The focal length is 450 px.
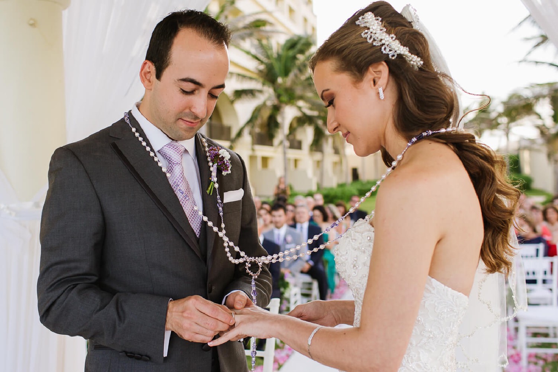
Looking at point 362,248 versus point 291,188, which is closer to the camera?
point 362,248

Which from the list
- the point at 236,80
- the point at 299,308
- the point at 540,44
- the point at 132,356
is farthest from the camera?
the point at 236,80

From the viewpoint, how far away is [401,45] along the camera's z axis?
1649 mm

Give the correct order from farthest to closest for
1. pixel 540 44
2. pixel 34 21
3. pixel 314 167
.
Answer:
pixel 314 167, pixel 540 44, pixel 34 21

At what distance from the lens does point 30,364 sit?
269 centimetres

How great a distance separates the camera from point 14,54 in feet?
9.18

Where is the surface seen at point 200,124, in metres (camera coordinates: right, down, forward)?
(-0.34, -0.27, 1.98)

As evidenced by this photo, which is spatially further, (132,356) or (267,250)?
(267,250)

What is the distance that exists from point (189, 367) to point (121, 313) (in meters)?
0.38

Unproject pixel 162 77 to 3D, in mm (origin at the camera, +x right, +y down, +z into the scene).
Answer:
(-489, -458, 1894)

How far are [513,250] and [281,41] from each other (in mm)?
25953

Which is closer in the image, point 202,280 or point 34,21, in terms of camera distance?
point 202,280

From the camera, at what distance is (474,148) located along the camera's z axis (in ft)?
5.13

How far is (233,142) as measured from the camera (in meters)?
21.4

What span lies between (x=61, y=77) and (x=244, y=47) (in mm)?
21007

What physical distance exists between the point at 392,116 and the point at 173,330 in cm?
112

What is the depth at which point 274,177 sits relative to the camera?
1032 inches

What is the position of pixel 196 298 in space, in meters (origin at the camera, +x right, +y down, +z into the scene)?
(-0.29, 0.40, 1.60)

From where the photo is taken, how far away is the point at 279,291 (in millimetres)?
6234

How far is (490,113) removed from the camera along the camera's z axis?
135 feet

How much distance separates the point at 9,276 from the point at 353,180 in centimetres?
5173

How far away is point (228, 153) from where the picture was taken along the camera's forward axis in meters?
2.21

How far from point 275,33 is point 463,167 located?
715 inches
